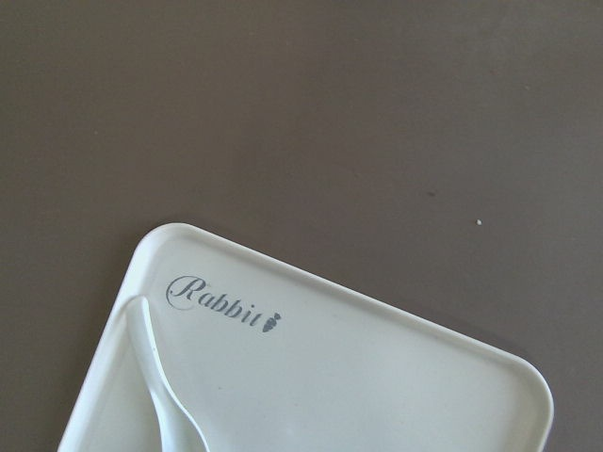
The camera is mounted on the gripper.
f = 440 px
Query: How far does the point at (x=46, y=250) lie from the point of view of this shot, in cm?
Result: The camera is 34.3 cm from the point at (x=46, y=250).
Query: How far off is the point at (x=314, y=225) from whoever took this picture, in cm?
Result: I'd estimate 32.0 cm.
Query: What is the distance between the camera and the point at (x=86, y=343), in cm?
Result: Approximately 33.4 cm.
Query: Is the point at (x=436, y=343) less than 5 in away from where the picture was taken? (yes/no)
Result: No
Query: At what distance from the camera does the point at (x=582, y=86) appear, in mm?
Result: Its depth is about 306 mm.
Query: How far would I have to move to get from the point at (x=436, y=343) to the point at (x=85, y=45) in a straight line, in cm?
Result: About 35.5 cm.
